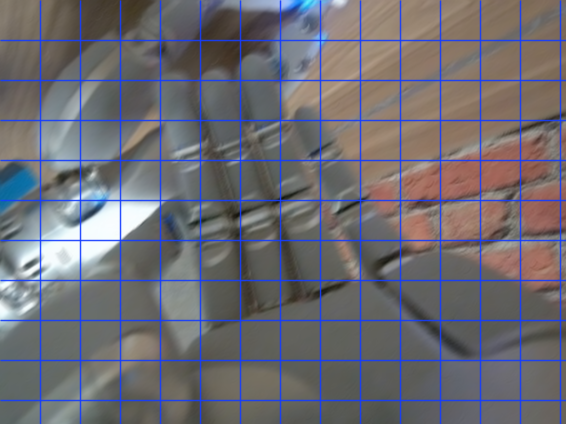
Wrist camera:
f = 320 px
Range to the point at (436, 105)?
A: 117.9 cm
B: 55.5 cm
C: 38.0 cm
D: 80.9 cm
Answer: C
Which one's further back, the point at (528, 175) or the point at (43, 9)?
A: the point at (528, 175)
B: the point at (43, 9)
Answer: A
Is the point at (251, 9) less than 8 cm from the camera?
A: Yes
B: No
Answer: B
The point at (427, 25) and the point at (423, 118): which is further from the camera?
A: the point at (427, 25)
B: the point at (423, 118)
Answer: B
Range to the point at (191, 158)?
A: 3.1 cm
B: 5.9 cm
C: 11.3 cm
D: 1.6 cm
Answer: C
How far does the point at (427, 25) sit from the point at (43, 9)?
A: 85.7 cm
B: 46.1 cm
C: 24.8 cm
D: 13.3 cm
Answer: C
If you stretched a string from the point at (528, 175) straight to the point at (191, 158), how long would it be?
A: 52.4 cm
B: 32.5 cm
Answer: A
